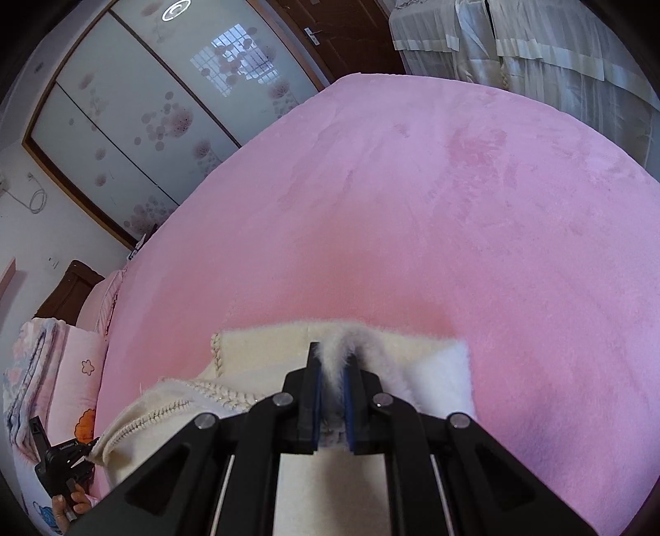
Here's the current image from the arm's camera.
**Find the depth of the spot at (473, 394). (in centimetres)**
That's 14 centimetres.

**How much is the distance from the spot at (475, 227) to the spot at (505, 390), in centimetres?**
That's roughly 14 centimetres.

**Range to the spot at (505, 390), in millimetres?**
That's 127 millimetres.

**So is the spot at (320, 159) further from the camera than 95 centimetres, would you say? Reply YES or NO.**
NO.

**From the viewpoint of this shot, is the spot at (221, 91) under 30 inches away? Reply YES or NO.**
NO.

